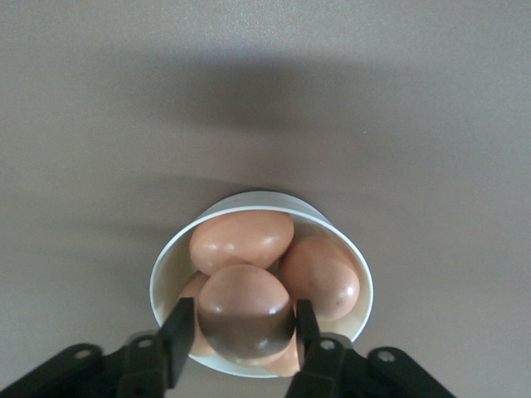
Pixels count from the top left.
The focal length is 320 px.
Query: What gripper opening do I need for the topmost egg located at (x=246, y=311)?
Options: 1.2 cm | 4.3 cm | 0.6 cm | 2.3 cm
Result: 4.3 cm
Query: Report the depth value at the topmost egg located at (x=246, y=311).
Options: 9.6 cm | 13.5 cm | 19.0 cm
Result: 13.5 cm
